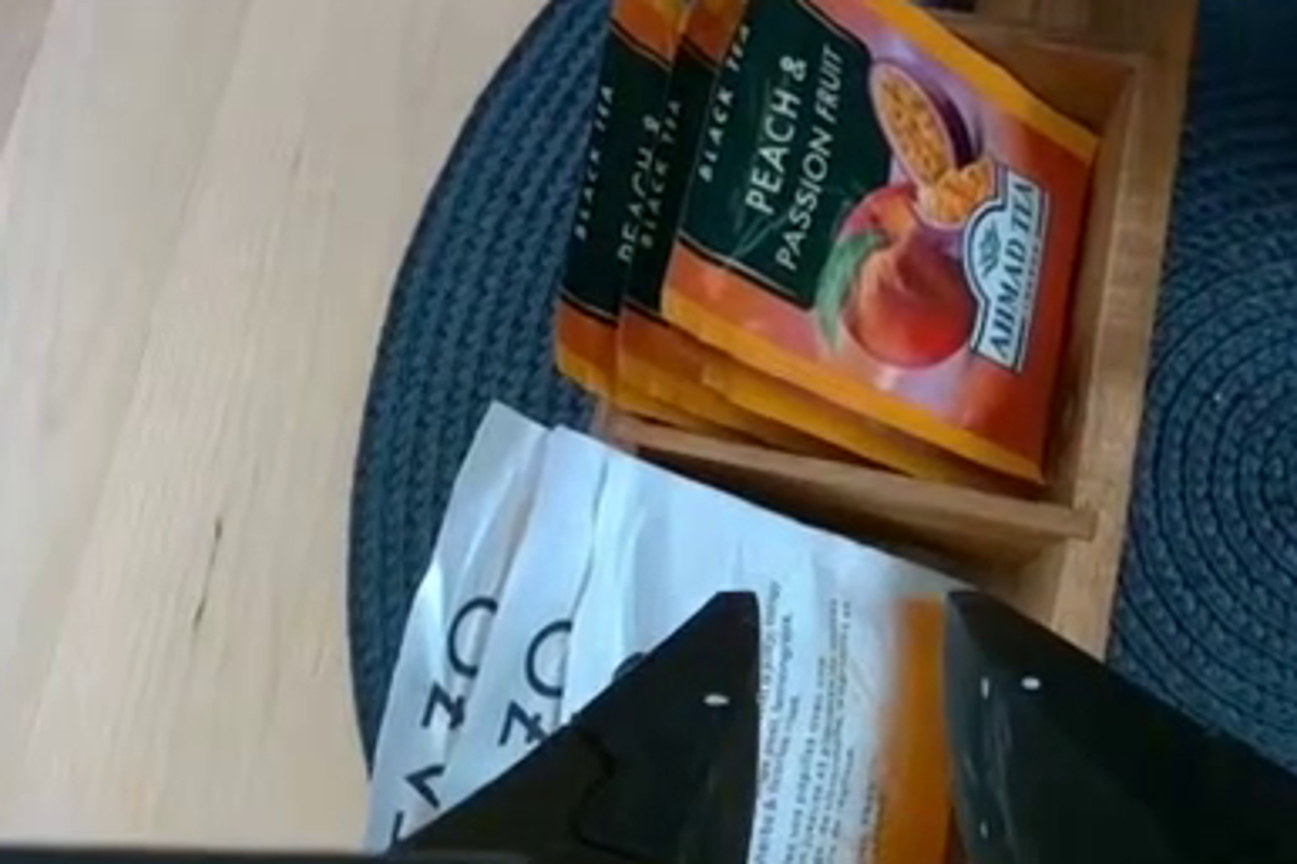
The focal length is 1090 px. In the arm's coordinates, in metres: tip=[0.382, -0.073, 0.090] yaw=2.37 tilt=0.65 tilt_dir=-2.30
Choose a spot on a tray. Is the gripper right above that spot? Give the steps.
Tray: at (1144, 277)
Going straight down, the gripper lands at: (809, 686)
Error right in the image ~ 0.052 m
Error up in the image ~ 0.059 m
Image right, in the arm's axes = (cos(yaw), sin(yaw)) = (cos(2.37), sin(2.37)) = (-0.717, 0.697)
Image up, in the arm's axes = (-sin(yaw), cos(yaw)) = (-0.697, -0.717)
Move = error right * image right + error up * image up = 0.052 * (-0.717, 0.697) + 0.059 * (-0.697, -0.717) = (-0.078, -0.006) m
New position = tip + move = (0.382, -0.073) + (-0.078, -0.006) = (0.304, -0.079) m
Length of the move = sqrt((-0.078)**2 + (-0.006)**2) = 0.078 m
Lined up (within 0.02 m)? 0.078 >= 0.02, so no
